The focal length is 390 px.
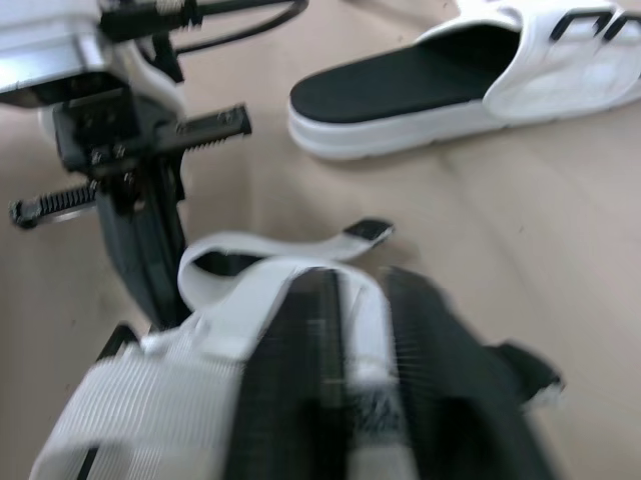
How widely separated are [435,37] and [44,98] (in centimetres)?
22.9

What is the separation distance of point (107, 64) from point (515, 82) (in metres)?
0.20

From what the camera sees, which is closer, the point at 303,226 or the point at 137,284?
the point at 137,284

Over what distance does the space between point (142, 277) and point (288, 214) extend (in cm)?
8.9

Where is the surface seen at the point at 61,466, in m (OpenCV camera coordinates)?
(-0.046, 0.039, 0.067)

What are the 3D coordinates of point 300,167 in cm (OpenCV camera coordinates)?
(-1.4, -4.6, 24.0)

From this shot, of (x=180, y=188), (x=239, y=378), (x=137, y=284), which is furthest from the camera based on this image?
(x=180, y=188)

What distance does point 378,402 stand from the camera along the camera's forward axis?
0.07 meters

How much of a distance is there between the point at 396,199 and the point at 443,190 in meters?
0.03

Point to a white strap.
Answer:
[363,331]

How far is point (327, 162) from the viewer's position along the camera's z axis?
0.24 m

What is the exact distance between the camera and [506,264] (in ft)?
0.64

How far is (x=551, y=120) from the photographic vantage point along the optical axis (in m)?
0.25

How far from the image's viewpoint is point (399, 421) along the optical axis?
63 mm

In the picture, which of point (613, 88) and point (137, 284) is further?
point (613, 88)

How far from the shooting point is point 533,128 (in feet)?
0.83

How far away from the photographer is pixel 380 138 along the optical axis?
225mm

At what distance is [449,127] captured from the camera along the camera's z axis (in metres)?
0.23
